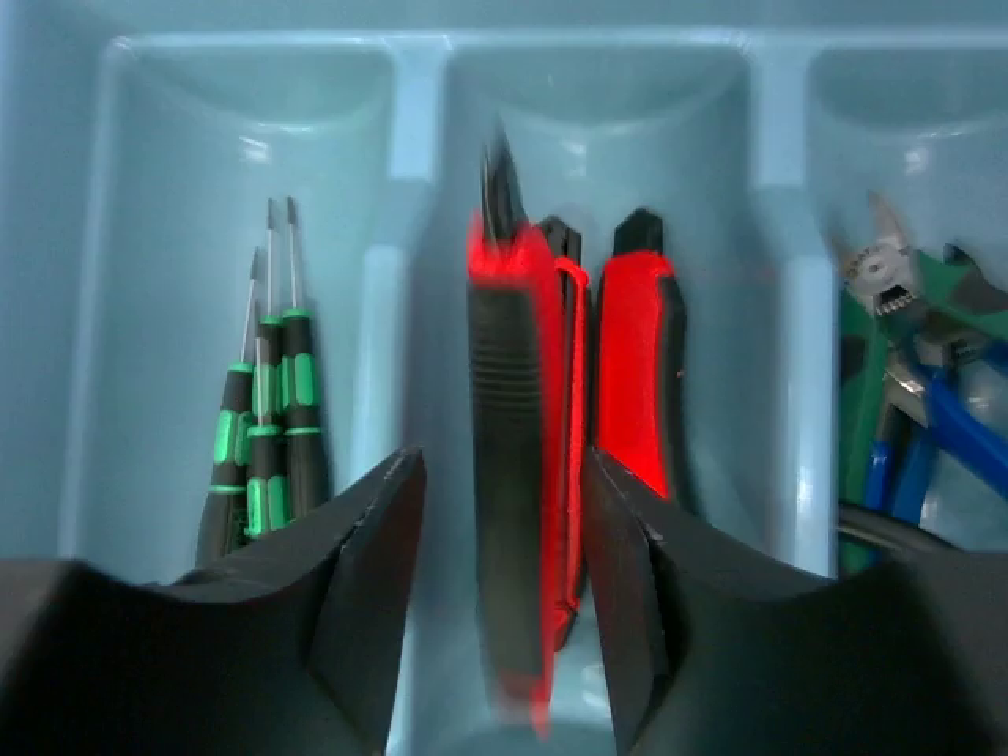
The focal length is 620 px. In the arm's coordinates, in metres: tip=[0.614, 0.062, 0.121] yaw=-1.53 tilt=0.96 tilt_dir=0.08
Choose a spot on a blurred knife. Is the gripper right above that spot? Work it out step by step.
Blurred knife: at (511, 471)
Where the gripper would land: (501, 461)
Error right in the picture ≈ 0.002 m
Error up in the picture ≈ -0.003 m
Picture right, in the arm's axes = (cos(yaw), sin(yaw)) = (cos(-1.53), sin(-1.53)) = (0.041, -0.999)
Picture up, in the arm's axes = (-sin(yaw), cos(yaw)) = (0.999, 0.041)
Move = error right · picture right + error up · picture up = 0.002 · (0.041, -0.999) + (-0.003) · (0.999, 0.041) = (-0.003, -0.002) m
Target = tip + move = (0.614, 0.062) + (-0.003, -0.002) = (0.611, 0.060) m
Distance to move = √((-0.003)² + (-0.002)²) = 0.004 m
Lined up (within 0.02 m)? 0.004 < 0.02, so yes
